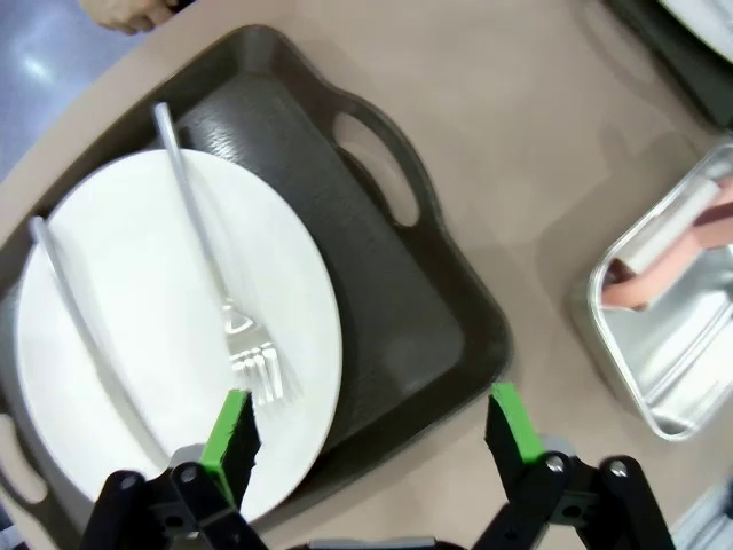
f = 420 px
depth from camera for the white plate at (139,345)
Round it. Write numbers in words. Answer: Twenty-four centimetres.
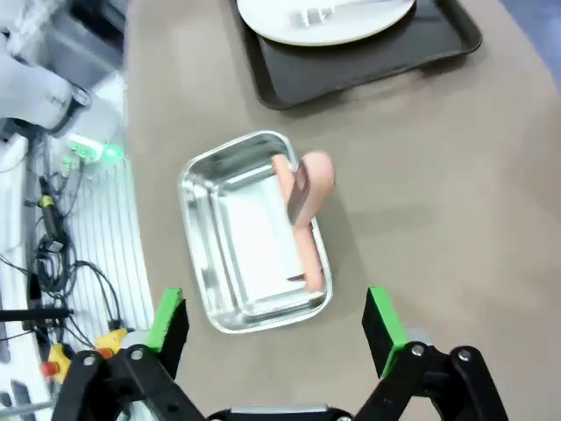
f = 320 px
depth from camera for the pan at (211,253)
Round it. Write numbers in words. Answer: Thirty-four centimetres.
